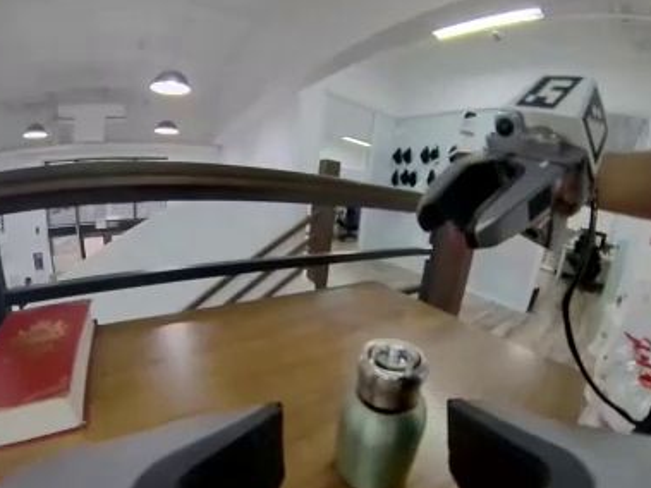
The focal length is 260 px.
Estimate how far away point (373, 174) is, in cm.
387.9
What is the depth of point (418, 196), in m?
0.90
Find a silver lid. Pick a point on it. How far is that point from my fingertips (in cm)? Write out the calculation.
Where the fingertips would meet: pixel (380, 398), depth ≈ 11.0 cm
Silver lid: pixel (392, 370), depth ≈ 16.6 cm
Ahead = object depth - fingertip depth = 16.6 - 11.0 = 5.6 cm
Right of the fingertips ≈ 1.2 cm
Down from the fingertips ≈ 0.7 cm
Total distance = sqrt(ahead^2 + right^2 + down^2) = sqrt(5.6^2 + 1.2^2 + 0.7^2) = 5.8 cm
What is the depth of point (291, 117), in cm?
273.8
